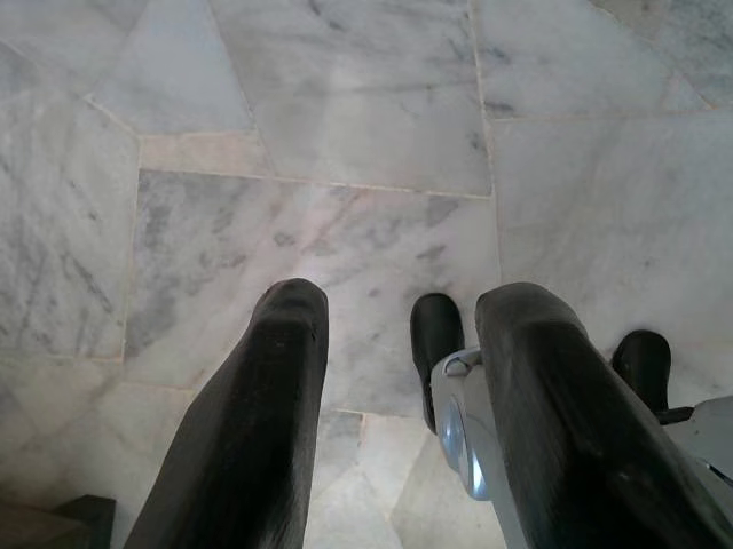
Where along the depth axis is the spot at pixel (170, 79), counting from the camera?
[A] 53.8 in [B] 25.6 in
[B] 25.6 in
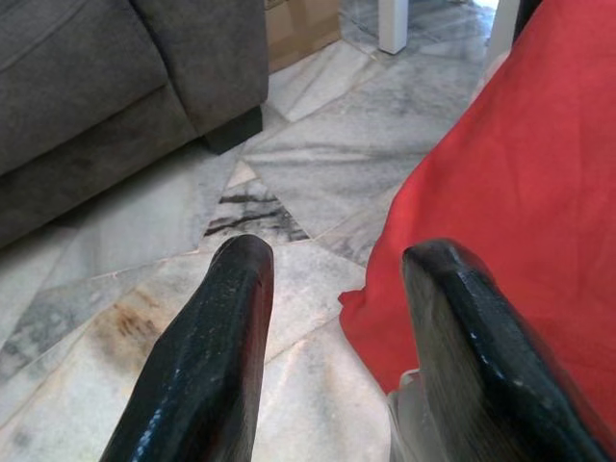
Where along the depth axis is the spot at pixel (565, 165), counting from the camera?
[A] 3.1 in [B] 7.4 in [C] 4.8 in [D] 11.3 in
[D] 11.3 in
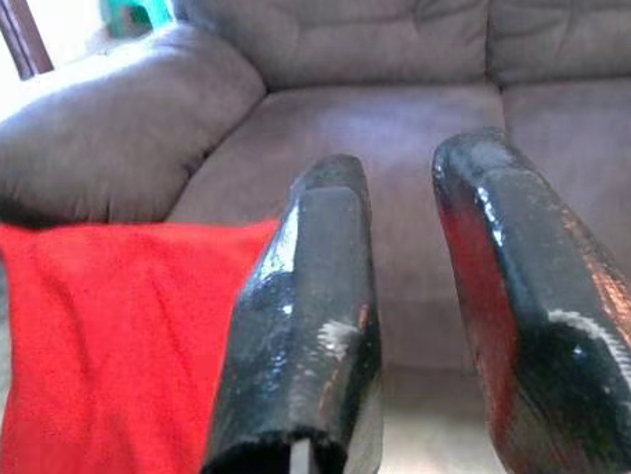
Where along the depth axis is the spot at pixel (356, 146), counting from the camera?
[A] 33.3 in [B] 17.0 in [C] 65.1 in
[A] 33.3 in
